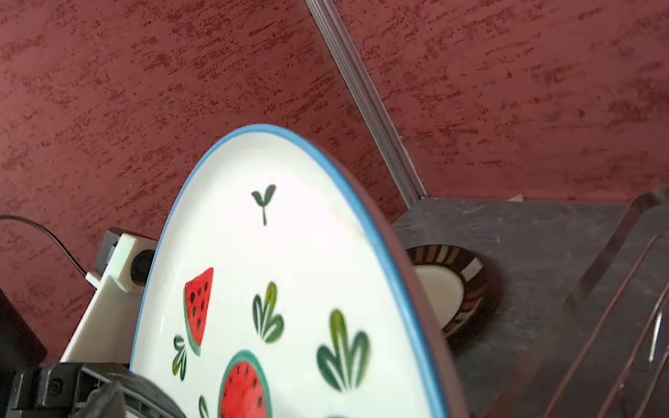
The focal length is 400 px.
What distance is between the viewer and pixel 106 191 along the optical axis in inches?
24.38

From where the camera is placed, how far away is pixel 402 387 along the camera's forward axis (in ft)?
0.288

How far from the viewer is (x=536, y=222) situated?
24.58 inches

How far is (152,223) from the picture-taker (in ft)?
2.164

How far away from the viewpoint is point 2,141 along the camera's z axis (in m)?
0.539

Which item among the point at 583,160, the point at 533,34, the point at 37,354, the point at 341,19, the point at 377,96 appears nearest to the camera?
the point at 37,354

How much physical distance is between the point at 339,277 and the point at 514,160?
0.651 meters

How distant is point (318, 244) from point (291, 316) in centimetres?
2.5

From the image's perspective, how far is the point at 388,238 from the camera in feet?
0.282

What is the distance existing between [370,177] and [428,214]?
0.144 meters

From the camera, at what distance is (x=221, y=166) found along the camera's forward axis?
166mm

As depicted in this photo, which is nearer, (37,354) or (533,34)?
(37,354)

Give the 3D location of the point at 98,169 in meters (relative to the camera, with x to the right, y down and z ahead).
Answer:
(-0.393, -0.061, 0.611)

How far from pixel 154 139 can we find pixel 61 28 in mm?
221

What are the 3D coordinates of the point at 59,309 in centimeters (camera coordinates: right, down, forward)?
(-44.3, 15.3, 59.5)

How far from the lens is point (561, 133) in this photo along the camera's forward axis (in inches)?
23.92

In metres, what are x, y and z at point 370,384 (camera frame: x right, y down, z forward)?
(0.007, 0.037, 0.096)

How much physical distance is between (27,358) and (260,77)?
60.1 centimetres

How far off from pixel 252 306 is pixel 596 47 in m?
0.529

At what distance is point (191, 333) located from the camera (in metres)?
0.185

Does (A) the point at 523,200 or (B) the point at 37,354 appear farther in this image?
(A) the point at 523,200

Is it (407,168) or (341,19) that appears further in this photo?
(407,168)

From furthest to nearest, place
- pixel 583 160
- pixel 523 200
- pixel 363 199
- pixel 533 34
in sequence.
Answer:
1. pixel 523 200
2. pixel 583 160
3. pixel 533 34
4. pixel 363 199
